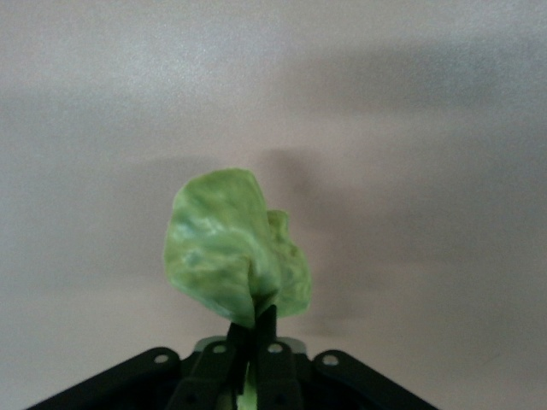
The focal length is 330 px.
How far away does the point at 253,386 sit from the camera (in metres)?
0.133

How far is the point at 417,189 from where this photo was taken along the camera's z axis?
0.206m

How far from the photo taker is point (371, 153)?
0.658 feet

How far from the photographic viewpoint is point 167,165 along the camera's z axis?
0.215 metres

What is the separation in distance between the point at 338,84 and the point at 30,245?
0.250 m

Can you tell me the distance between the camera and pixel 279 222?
0.157m

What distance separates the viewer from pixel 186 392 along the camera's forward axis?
9.0 centimetres

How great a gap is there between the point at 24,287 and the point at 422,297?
309 mm

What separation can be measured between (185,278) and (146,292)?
0.436 ft

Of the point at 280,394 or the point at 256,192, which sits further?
the point at 256,192

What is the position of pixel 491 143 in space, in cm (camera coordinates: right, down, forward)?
(12.6, -3.8, 19.2)

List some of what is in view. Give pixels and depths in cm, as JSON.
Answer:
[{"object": "lettuce", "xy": [232, 252], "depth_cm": 13.8}]

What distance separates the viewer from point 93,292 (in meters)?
0.261

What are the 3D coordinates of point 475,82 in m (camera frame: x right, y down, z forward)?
(0.110, -0.070, 0.181)

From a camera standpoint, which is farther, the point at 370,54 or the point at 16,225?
the point at 16,225

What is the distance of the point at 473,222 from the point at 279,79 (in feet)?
0.497

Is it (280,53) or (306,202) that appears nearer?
(280,53)

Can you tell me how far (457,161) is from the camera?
19.7 cm
